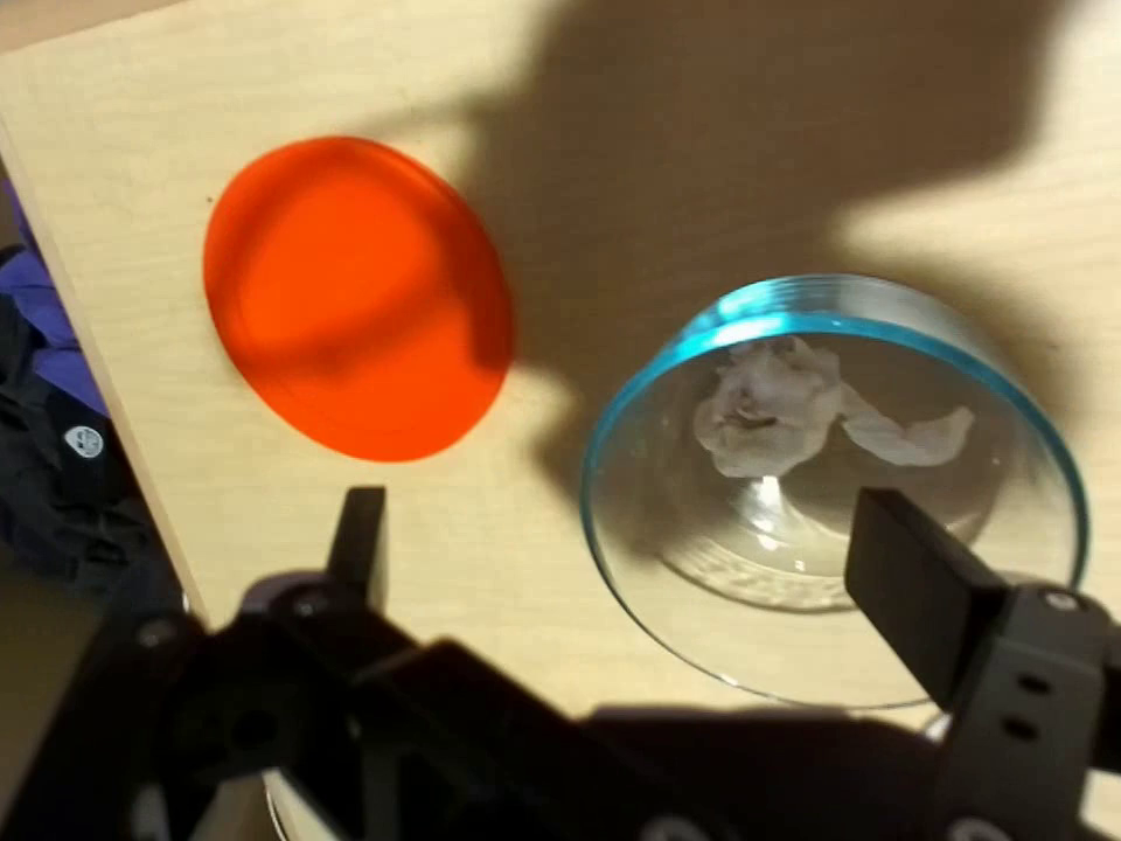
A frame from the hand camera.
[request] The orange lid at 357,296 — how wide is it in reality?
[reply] Close to 15.2 cm.
